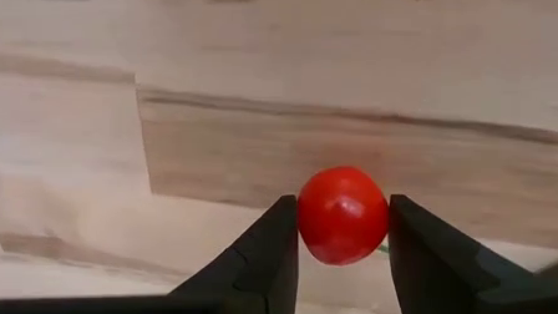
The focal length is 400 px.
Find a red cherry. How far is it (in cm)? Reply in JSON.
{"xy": [344, 213], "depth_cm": 10.0}
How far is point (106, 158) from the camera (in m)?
0.12
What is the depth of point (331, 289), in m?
0.15
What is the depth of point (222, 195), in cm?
12.6
